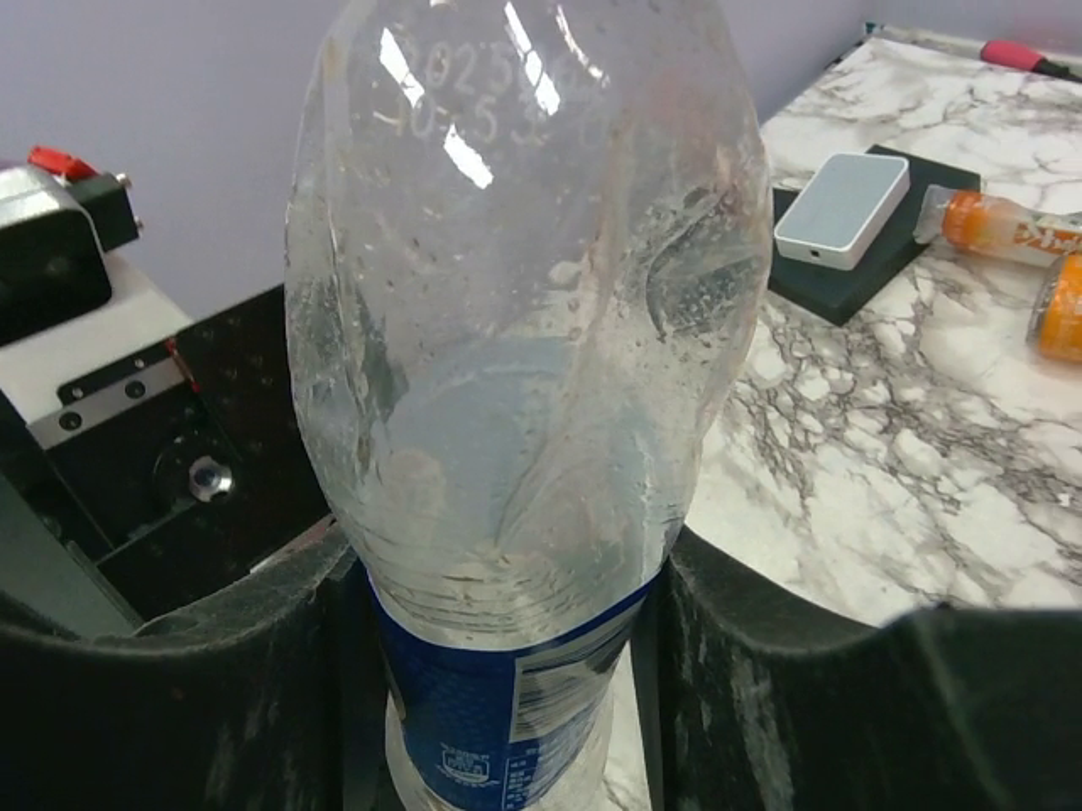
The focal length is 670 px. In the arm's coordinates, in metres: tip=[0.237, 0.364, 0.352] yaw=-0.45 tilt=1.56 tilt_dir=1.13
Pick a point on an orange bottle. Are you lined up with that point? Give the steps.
Orange bottle: at (978, 223)
Going straight down, the gripper lands at: (795, 769)
Gap right in the image ≈ 0.208 m
Gap up in the image ≈ 0.298 m
Image right, in the arm's axes = (cos(yaw), sin(yaw)) = (cos(-0.45), sin(-0.45)) = (0.900, -0.435)
Image up, in the arm's axes = (-sin(yaw), cos(yaw)) = (0.435, 0.900)
Move = gap right × image right + gap up × image up = 0.208 × (0.900, -0.435) + 0.298 × (0.435, 0.900) = (0.317, 0.178) m
Goal = tip + move = (0.237, 0.364) + (0.317, 0.178) = (0.554, 0.542) m
Distance to move = √(0.317² + 0.178²) = 0.364 m
Lined up (within 0.02 m)? 0.364 ≥ 0.02, so no
